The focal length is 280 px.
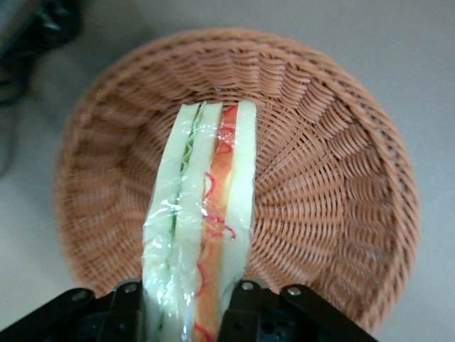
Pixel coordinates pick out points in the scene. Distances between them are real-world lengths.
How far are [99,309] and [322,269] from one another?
0.196 meters

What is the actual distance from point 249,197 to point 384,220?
0.119 m

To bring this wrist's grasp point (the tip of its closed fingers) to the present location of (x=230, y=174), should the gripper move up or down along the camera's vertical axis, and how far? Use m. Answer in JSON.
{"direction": "up", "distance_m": 0.053}

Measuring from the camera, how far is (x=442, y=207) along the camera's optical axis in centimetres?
23.2

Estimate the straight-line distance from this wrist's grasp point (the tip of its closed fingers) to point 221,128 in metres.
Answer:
0.081

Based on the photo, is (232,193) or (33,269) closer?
(232,193)

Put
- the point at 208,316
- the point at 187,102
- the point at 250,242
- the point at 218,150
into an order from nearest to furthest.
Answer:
the point at 208,316 → the point at 250,242 → the point at 218,150 → the point at 187,102

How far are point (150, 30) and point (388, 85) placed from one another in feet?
0.681

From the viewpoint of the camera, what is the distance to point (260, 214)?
245 millimetres

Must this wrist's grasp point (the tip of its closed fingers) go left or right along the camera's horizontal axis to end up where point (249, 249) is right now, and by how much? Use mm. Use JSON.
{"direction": "right", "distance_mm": 22}

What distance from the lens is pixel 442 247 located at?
0.782ft

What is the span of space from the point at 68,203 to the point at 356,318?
257 millimetres

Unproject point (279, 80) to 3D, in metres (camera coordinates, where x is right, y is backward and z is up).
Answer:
(0.037, -0.206, 0.071)

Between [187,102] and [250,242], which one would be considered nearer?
[250,242]

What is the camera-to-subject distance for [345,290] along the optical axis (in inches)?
8.90

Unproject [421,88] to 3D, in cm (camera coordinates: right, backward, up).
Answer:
(15.2, -21.7, 6.8)

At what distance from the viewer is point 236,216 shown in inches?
5.38

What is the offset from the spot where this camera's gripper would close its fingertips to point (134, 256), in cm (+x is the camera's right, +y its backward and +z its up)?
(-8.4, -11.4, -3.0)

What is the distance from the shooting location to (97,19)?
0.820 ft

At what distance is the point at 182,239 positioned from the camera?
12.9 cm

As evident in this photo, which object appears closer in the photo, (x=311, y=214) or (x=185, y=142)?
(x=185, y=142)

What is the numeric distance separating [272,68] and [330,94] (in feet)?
0.148

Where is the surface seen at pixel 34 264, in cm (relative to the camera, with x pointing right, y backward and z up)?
(-23.0, -32.2, -10.6)

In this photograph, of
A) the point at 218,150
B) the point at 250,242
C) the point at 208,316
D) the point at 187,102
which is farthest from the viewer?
the point at 187,102

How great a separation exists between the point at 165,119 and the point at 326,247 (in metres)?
0.181

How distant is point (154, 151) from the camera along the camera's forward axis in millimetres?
252

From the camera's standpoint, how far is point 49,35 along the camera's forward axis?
0.796ft
